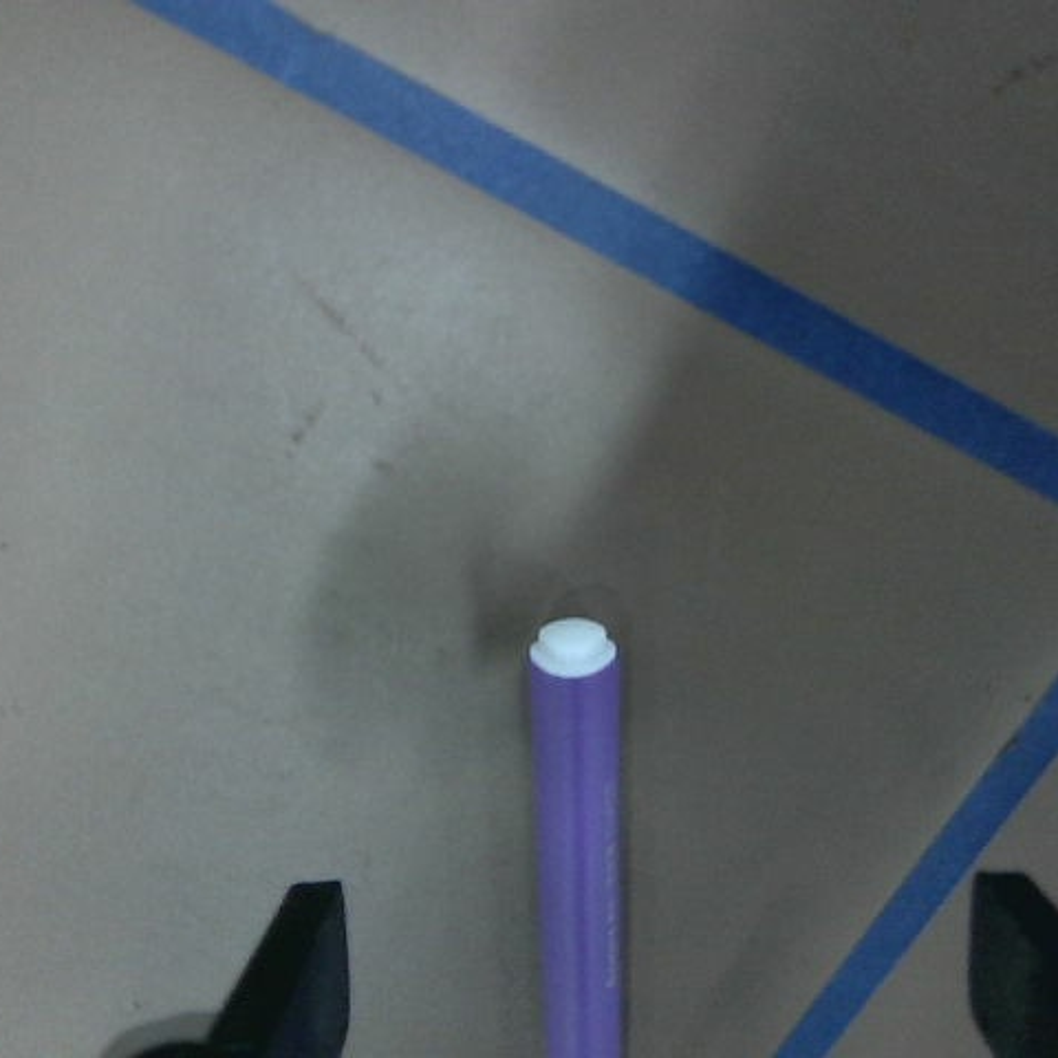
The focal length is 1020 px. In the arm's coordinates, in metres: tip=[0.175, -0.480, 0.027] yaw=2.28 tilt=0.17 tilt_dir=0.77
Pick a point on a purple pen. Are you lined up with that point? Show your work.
Purple pen: pixel (574, 660)
Where the gripper would land: (635, 777)
Error right in the image ≈ -0.011 m
Error up in the image ≈ 0.029 m
Image right, in the arm's axes = (cos(yaw), sin(yaw)) = (cos(2.28), sin(2.28)) = (-0.651, 0.759)
Image up, in the arm's axes = (-sin(yaw), cos(yaw)) = (-0.759, -0.651)
Move = error right × image right + error up × image up = -0.011 × (-0.651, 0.759) + 0.029 × (-0.759, -0.651) = (-0.015, -0.027) m
Target = tip + move = (0.175, -0.480) + (-0.015, -0.027) = (0.160, -0.507) m
Distance to move = √((-0.015)² + (-0.027)²) = 0.031 m
Lined up (within 0.02 m)? 0.031 ≥ 0.02, so no
